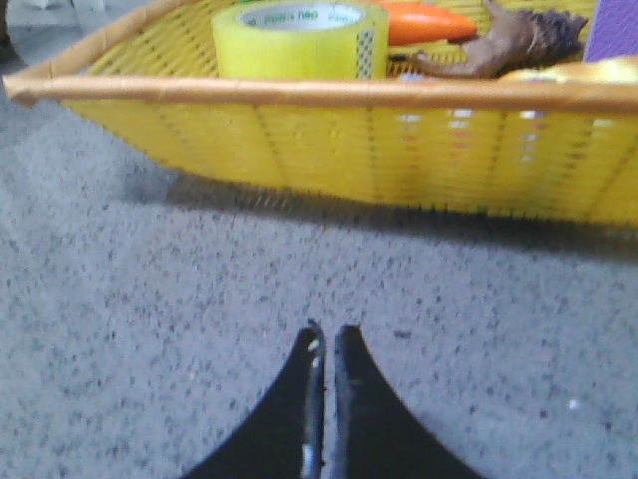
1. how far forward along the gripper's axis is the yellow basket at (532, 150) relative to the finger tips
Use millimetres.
72
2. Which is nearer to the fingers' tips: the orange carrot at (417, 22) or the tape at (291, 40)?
tape
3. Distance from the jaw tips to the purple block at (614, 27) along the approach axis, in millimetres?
222
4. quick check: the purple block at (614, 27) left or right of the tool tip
right
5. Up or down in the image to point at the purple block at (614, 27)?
up
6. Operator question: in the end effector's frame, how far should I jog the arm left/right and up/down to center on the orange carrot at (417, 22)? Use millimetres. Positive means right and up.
[67, 85]
